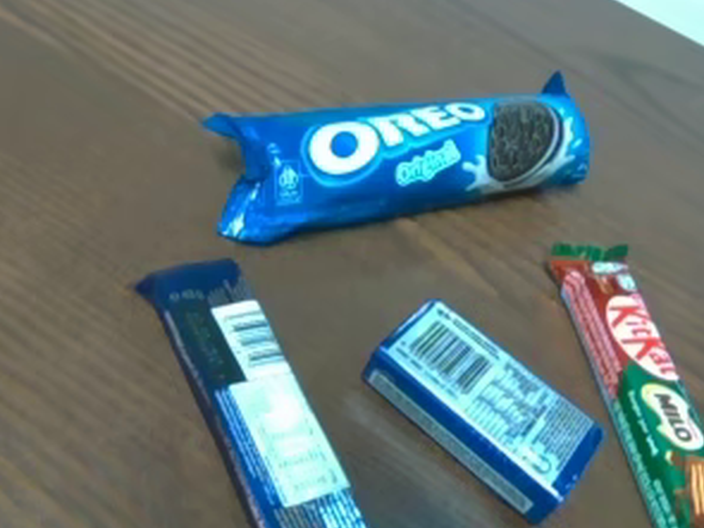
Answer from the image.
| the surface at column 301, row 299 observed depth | 29.1 cm |
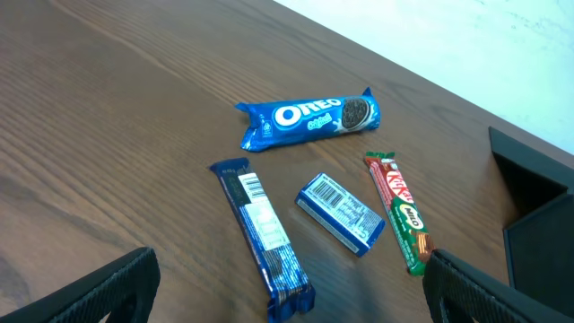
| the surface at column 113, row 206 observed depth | 22.3 cm |
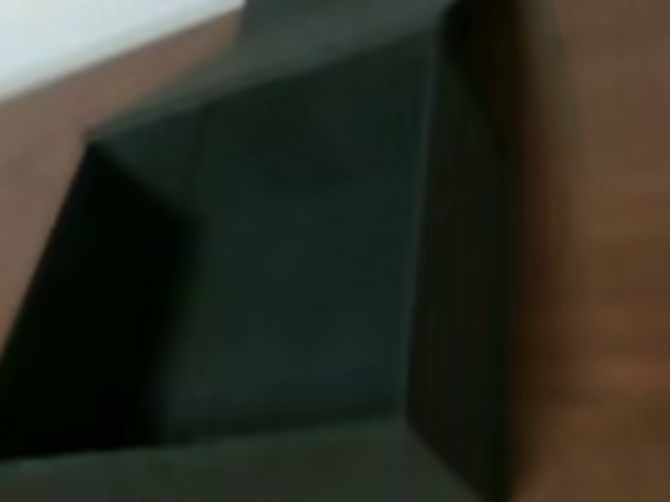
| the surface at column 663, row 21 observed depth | 37.7 cm |
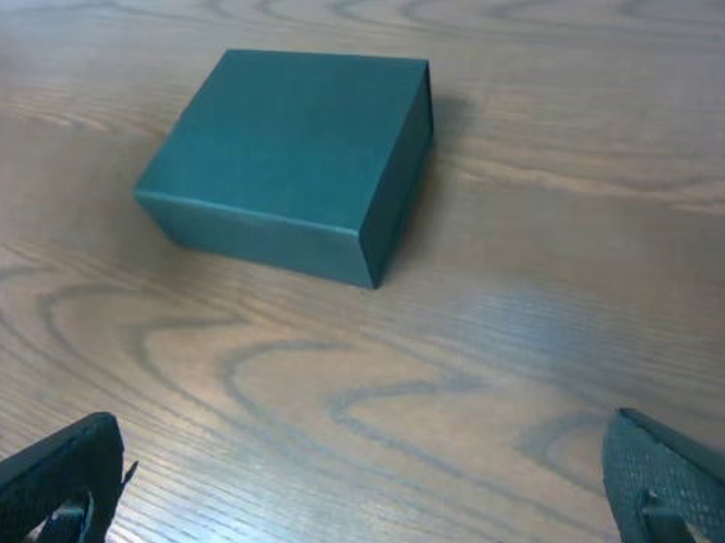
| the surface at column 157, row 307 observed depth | 43.5 cm |
